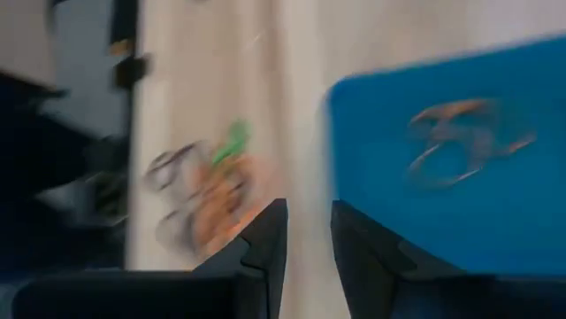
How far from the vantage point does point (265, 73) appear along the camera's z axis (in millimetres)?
284

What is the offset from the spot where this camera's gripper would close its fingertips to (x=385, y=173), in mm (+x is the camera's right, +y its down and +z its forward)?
(70, -9, 118)

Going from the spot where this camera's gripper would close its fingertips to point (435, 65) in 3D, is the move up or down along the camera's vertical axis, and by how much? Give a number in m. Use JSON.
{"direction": "up", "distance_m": 0.077}

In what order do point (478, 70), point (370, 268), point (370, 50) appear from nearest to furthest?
point (370, 268) → point (478, 70) → point (370, 50)

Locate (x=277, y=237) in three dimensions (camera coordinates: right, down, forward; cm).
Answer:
(-0.2, 1.9, 7.4)

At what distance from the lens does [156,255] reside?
28.6 centimetres

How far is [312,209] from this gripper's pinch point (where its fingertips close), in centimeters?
13.7

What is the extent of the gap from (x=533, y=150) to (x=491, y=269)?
3.45 inches

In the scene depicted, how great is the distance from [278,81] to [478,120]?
6.70 inches

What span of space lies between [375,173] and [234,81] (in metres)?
0.166

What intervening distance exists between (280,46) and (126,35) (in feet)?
0.761

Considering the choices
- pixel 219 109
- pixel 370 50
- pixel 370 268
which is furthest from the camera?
pixel 219 109

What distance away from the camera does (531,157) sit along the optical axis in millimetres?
197

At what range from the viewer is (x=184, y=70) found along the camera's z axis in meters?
0.320

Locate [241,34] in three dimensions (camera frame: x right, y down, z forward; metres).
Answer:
(-0.045, -0.134, 0.303)

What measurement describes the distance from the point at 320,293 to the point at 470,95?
18.7 centimetres

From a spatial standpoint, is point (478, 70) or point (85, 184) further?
point (85, 184)

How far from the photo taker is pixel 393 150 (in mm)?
228

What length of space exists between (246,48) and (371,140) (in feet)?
0.532

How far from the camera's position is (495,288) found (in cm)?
3.6

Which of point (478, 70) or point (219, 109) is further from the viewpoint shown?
point (219, 109)

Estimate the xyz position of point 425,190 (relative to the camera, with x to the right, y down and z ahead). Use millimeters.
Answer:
(107, 22, 216)

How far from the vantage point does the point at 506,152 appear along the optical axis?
20.2cm

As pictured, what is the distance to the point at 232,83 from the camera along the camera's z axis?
11.61 inches

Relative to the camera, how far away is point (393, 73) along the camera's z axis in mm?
180

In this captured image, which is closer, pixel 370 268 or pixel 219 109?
pixel 370 268

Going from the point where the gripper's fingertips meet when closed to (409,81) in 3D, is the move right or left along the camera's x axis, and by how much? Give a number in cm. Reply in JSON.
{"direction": "right", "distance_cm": 7.2}
